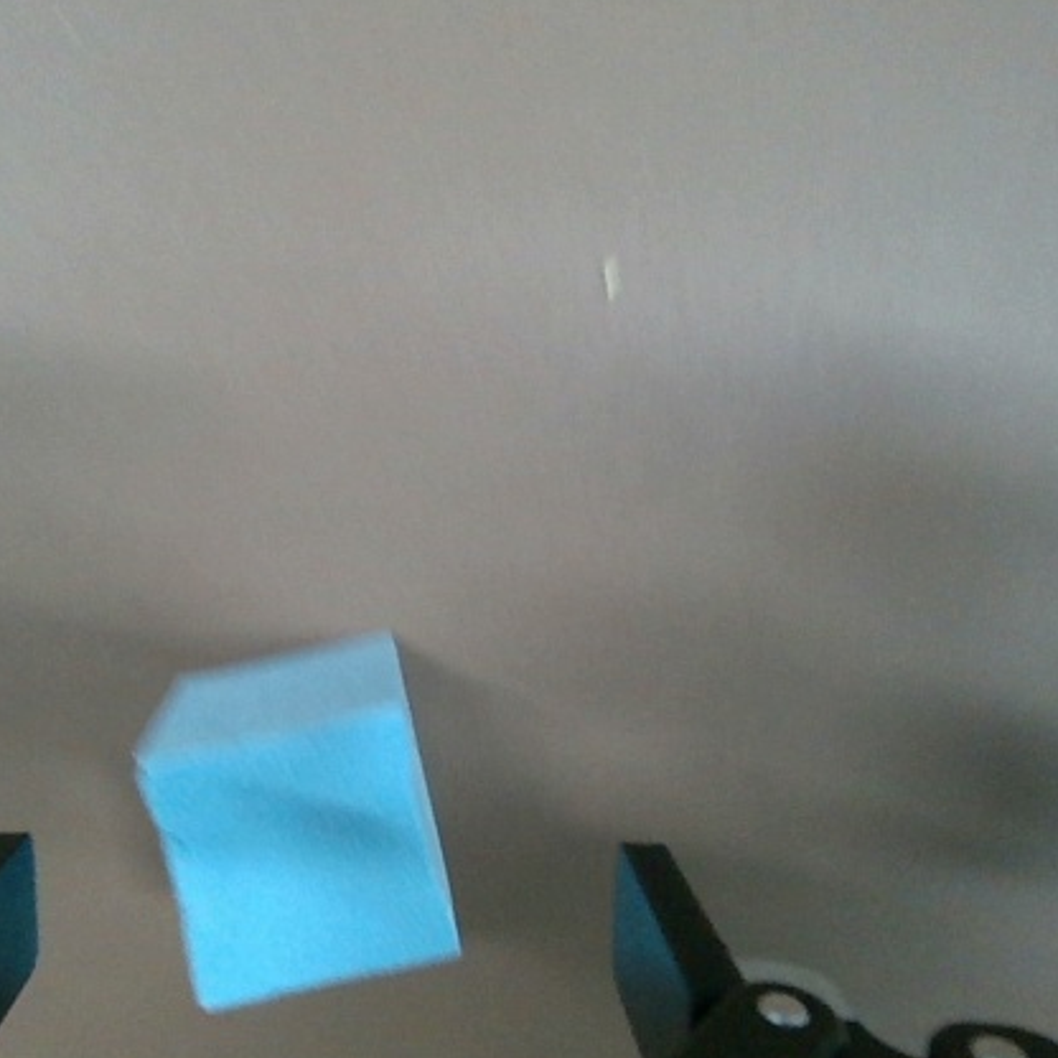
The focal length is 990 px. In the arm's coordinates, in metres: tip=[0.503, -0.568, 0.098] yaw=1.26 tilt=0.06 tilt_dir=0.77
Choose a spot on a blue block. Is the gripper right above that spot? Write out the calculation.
Blue block: at (301, 825)
Spot straight below the gripper: (329, 808)
Gap right in the image ≈ -0.006 m
Gap up in the image ≈ -0.004 m
Image right, in the arm's axes = (cos(yaw), sin(yaw)) = (cos(1.26), sin(1.26)) = (0.306, 0.952)
Image up, in the arm's axes = (-sin(yaw), cos(yaw)) = (-0.952, 0.306)
Move = gap right × image right + gap up × image up = -0.006 × (0.306, 0.952) + (-0.004) × (-0.952, 0.306) = (0.002, -0.007) m
Goal = tip + move = (0.503, -0.568) + (0.002, -0.007) = (0.505, -0.575) m
Length of the move = √(0.002² + (-0.007)²) = 0.007 m
Lined up (within 0.02 m)? 0.007 < 0.02, so yes
